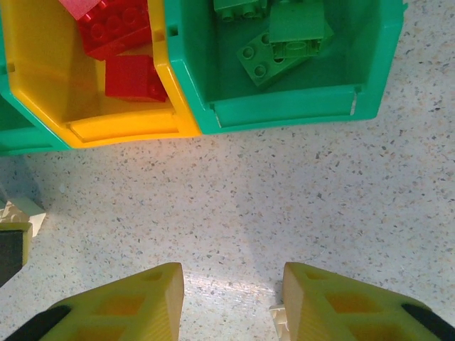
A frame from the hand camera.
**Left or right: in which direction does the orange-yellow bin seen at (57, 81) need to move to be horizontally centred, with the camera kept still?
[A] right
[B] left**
[A] right

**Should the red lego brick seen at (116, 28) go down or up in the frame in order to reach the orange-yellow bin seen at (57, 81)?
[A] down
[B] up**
[A] down

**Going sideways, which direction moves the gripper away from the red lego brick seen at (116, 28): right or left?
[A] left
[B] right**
[B] right

